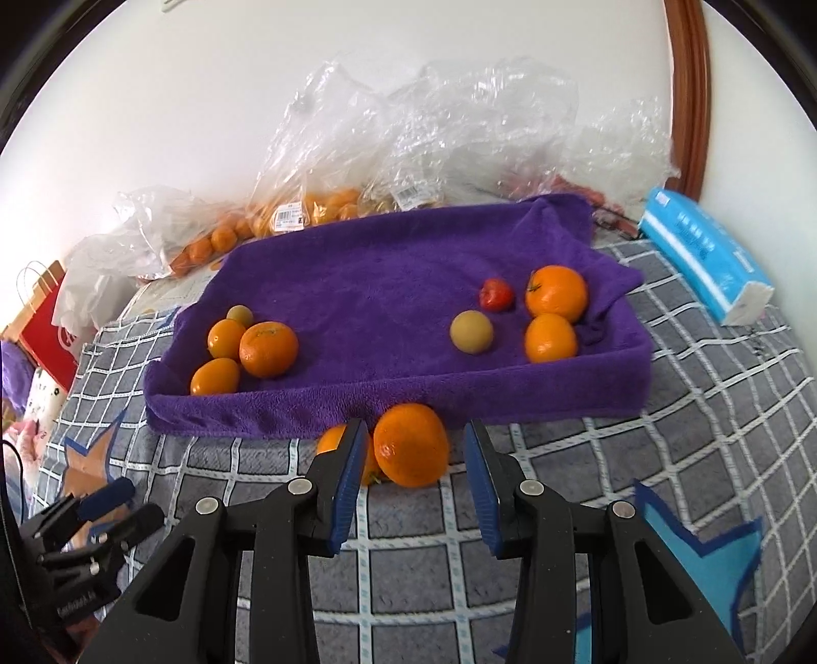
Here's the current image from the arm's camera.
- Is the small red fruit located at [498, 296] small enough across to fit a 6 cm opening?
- Yes
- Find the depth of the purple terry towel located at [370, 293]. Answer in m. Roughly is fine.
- Around 0.25 m
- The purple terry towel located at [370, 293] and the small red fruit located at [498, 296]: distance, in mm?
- Around 102 mm
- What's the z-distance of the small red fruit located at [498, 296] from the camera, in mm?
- Around 208 mm
